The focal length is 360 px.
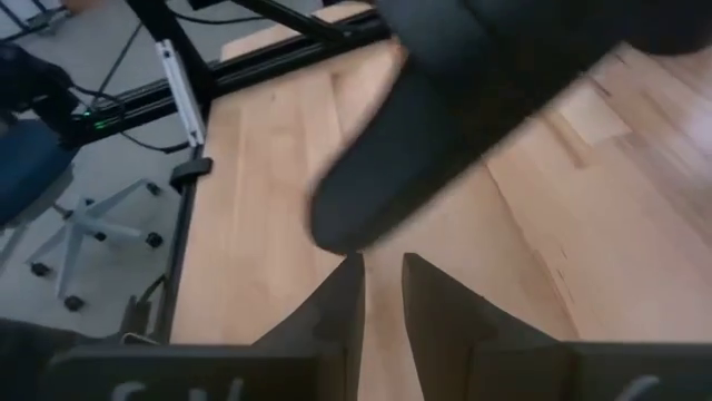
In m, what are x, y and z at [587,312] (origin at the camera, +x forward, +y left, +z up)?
(0.256, -0.167, -0.077)

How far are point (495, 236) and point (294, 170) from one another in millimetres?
237

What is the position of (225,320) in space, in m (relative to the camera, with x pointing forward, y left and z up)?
(0.334, 0.118, -0.107)

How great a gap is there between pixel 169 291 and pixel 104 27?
15.388 feet

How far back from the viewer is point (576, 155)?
0.34m

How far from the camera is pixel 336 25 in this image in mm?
548

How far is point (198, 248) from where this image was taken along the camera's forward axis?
39.7cm

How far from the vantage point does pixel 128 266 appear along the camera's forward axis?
1.55 meters

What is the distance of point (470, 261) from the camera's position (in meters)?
0.30

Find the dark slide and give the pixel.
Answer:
(445, 123)

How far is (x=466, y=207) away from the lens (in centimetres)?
33.6

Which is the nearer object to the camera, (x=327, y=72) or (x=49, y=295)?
(x=327, y=72)

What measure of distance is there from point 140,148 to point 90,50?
88.66 inches

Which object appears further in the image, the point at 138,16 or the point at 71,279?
the point at 71,279

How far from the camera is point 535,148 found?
1.163 ft

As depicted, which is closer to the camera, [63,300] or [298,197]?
[298,197]

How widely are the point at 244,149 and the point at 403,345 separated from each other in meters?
0.33

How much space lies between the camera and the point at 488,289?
0.28m
